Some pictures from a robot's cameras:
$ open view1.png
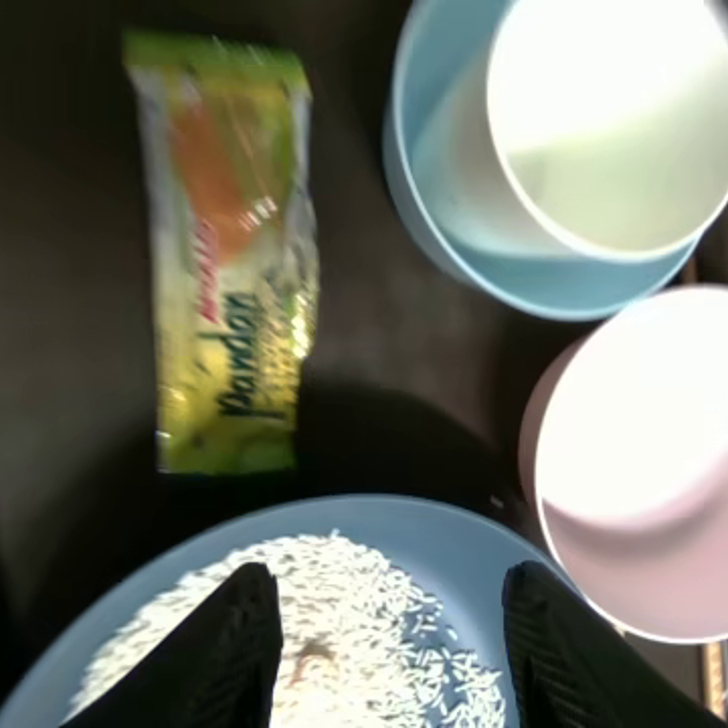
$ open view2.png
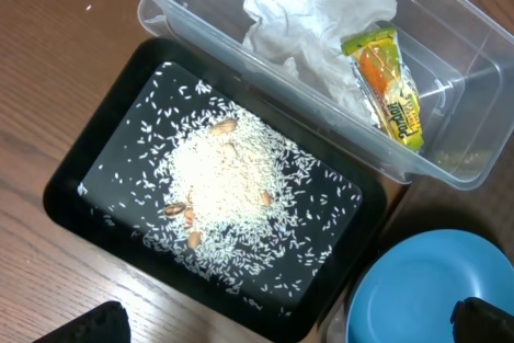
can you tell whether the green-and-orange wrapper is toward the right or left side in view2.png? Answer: right
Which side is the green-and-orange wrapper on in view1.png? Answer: left
